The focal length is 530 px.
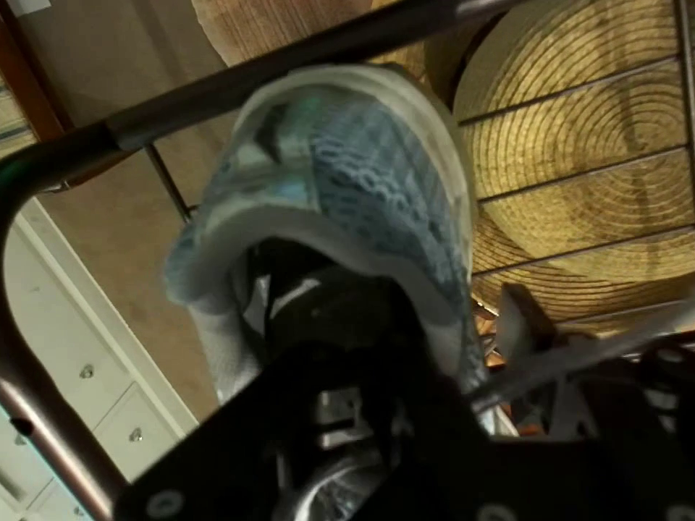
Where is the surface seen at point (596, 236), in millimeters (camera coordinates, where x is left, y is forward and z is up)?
(-120, 254, 11)

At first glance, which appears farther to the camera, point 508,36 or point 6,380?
point 508,36

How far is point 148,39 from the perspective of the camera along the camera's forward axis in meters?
1.320

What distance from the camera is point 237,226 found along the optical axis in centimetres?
12.2

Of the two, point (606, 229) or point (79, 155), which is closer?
point (79, 155)

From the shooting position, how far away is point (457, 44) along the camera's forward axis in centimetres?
31.8

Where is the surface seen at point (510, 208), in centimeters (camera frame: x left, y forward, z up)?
(-8.1, 26.2, 2.6)

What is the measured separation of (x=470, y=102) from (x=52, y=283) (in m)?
1.575

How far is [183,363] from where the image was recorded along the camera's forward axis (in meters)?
1.803

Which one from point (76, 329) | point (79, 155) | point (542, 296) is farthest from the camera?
point (76, 329)

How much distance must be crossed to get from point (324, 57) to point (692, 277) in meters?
0.288

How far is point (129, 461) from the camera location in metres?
1.613

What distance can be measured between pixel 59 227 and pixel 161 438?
2.430 ft

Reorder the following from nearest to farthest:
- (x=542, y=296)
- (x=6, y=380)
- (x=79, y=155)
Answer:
(x=6, y=380)
(x=79, y=155)
(x=542, y=296)

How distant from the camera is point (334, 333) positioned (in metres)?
0.145

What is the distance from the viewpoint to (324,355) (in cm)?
11.8

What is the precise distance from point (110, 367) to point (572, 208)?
166.8 cm

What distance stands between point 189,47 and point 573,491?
4.613 feet

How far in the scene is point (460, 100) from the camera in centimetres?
27.1

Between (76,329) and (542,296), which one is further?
(76,329)

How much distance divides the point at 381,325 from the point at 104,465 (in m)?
0.097

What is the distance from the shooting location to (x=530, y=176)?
0.251m

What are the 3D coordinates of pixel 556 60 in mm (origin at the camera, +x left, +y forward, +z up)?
(-88, 222, 84)
